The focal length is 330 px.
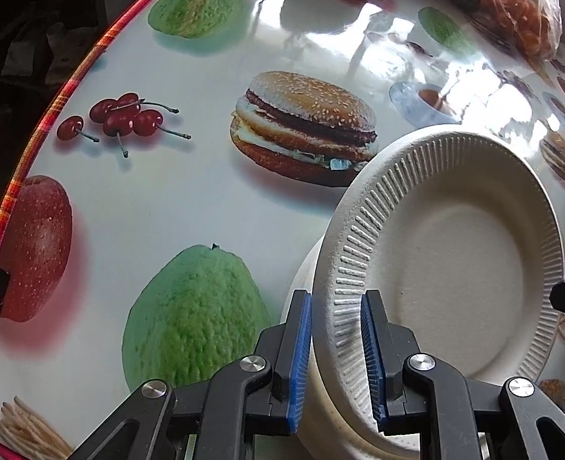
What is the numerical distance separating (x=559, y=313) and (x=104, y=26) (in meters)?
0.534

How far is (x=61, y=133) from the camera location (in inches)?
6.25

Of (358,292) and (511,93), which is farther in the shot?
(511,93)

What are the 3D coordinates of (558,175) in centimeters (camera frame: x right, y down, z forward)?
(29.8, -5.9, 25.7)

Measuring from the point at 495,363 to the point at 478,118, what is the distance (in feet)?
0.708

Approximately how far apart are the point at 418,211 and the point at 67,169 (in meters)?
0.188

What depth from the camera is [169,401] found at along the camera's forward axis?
68 millimetres

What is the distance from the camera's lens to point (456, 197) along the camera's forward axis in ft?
0.481

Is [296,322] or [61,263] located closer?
[296,322]

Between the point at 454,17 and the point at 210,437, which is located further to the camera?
the point at 454,17

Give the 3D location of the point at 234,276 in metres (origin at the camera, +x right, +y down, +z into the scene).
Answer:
(-0.024, 0.023, 0.159)

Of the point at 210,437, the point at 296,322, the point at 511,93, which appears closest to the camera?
the point at 210,437

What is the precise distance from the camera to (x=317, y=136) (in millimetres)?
196

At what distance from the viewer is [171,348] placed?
142mm

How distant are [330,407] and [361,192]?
0.091 metres

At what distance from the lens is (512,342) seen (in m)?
0.143

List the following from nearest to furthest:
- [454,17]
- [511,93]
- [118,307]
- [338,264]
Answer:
[338,264]
[118,307]
[511,93]
[454,17]

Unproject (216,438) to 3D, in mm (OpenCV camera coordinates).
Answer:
(-15, 42, 55)

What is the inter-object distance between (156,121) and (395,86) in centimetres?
17.9

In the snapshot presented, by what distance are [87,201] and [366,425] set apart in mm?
171

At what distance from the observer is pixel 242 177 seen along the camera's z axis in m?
0.176

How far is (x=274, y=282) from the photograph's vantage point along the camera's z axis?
0.533ft

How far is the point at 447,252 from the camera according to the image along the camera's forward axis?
144 millimetres
